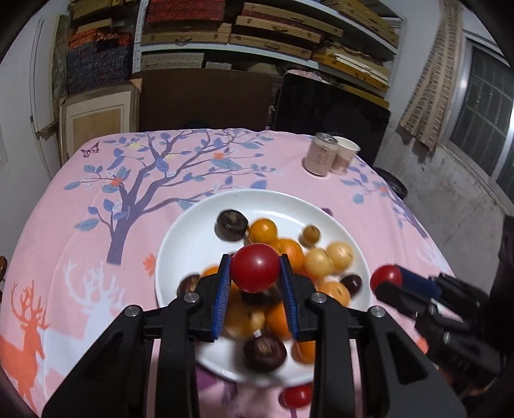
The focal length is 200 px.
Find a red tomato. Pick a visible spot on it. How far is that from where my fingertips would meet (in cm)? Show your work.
Where the fingertips would meet: at (253, 263), depth ≈ 13.1 cm
Red tomato: at (256, 264), depth ≈ 10.5 cm
Ahead = object depth − fingertip depth = 10.5 − 13.1 = -2.6 cm
Right of the fingertips ≈ 0.1 cm
Down from the fingertips ≈ -0.6 cm
Straight-line distance = √(ahead² + right² + down²) = √((-2.6)² + 0.1² + (-0.6)²) = 2.7 cm
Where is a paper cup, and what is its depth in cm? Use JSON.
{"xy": [347, 150], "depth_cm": 42.0}
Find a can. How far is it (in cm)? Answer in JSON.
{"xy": [322, 153], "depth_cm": 40.8}
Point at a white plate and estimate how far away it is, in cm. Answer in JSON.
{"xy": [191, 247], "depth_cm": 22.9}
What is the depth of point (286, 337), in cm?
15.8
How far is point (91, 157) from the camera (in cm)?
34.7
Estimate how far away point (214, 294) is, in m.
0.085
